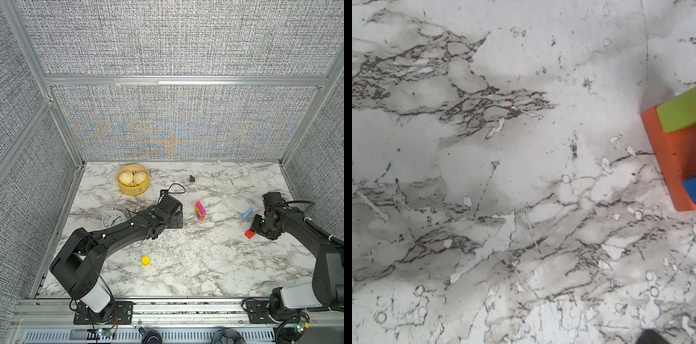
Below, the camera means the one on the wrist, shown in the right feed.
Please report the distance between the lens and the spot at pixel (438, 127).
Answer: Around 185 millimetres.
What depth would a depth sensor at the camera report for the spot at pixel (660, 324)?
Answer: It's 206 millimetres away.
how far the spot at pixel (660, 324) from the spot at pixel (438, 127)
Answer: Roughly 161 millimetres in a straight line.
What's the distance to the spot at pixel (526, 270) from the camera position?
Answer: The camera is 188 millimetres from the spot at pixel (526, 270).
Is the separation between the spot at pixel (619, 261) and the camera under 100 millimetres?
Answer: no
Report the depth value at the spot at pixel (670, 84).
Answer: About 233 millimetres.
Which one is closer up, the spot at pixel (684, 80) or the spot at pixel (546, 198)?
Answer: That would be the spot at pixel (546, 198).
